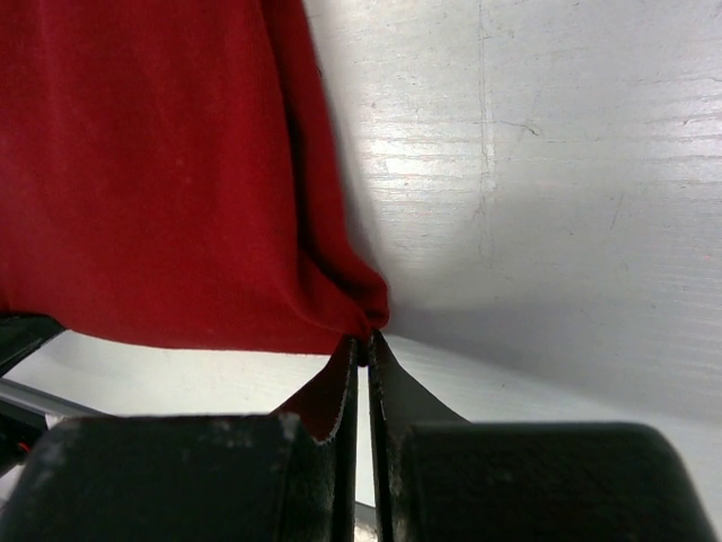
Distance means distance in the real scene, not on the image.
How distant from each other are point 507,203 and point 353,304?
0.185ft

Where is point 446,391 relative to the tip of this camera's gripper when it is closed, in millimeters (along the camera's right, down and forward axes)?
(28, 22, 7)

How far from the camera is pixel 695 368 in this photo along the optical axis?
4.44 inches

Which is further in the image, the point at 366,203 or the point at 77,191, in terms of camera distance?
the point at 77,191

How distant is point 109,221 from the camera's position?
0.174 m

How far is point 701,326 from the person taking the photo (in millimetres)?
107

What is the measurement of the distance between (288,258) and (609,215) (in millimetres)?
88

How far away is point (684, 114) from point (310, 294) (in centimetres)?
10.6

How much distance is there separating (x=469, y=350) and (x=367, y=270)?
4.2 centimetres

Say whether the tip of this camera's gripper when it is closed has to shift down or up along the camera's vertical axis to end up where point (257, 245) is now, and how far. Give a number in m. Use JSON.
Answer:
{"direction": "up", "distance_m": 0.028}

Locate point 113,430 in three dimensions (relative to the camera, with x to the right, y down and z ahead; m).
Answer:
(-0.020, 0.012, 0.033)

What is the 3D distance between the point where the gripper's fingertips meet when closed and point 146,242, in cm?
9.3

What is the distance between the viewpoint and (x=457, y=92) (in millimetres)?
105

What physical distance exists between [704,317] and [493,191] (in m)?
0.059

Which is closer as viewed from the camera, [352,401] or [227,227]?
[352,401]

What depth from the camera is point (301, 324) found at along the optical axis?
0.158 meters

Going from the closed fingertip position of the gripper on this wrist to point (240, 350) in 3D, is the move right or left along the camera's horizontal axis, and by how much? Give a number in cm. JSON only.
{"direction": "left", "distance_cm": 5.2}

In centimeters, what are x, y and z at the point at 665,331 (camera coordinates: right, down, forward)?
(7.5, 1.4, 11.2)

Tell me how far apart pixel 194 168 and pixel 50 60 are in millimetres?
61

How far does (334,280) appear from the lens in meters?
0.143

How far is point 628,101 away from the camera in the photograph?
9.1 cm

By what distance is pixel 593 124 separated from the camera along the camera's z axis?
9.6 cm

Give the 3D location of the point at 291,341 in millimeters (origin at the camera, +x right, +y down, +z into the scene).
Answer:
(-29, 24, 165)

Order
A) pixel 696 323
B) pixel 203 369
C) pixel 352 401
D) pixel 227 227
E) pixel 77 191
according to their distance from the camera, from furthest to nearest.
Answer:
pixel 203 369 > pixel 77 191 > pixel 227 227 > pixel 696 323 > pixel 352 401

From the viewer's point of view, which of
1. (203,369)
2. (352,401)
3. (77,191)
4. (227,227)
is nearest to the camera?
(352,401)

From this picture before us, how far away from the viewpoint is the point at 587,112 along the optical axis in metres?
0.095

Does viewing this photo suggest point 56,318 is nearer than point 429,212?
No
